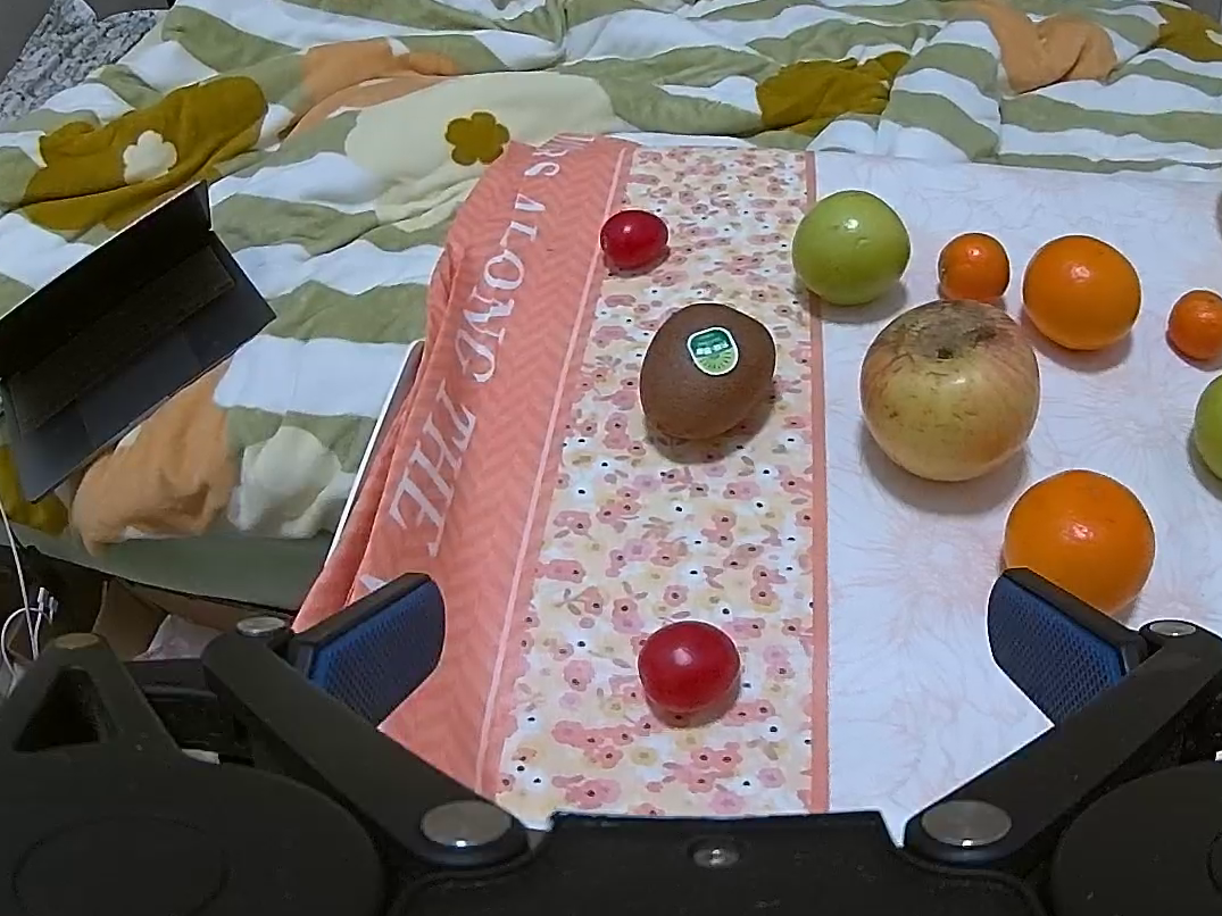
If the small round red fruit located at (x=690, y=665) were set centered on the brown kiwi, would some of the brown kiwi still show around it when seen from above?
=> Yes
If your backpack had only a little room left, which would be easier to squeeze in: the brown kiwi or the small round red fruit located at (x=690, y=665)?
=> The small round red fruit
